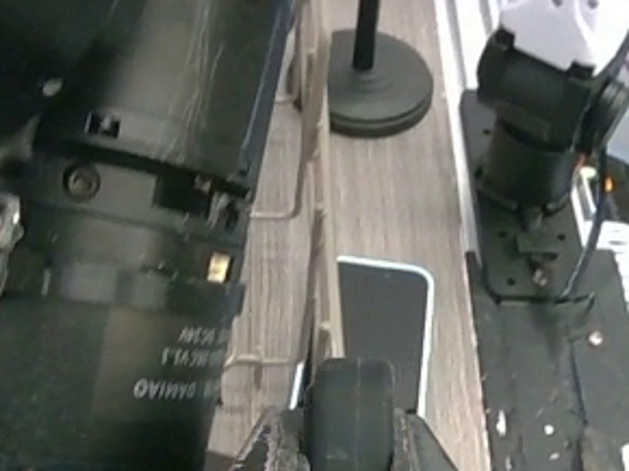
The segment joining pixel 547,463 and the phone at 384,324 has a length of 126 mm.
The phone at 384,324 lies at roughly 516 mm from the camera.
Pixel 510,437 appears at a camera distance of 480 mm.
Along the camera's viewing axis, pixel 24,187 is 140 mm out.
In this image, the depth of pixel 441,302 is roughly 542 mm.
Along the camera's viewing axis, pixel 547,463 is 470 mm out.
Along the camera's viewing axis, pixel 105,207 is 141 mm out.
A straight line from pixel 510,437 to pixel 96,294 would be 386 mm long.
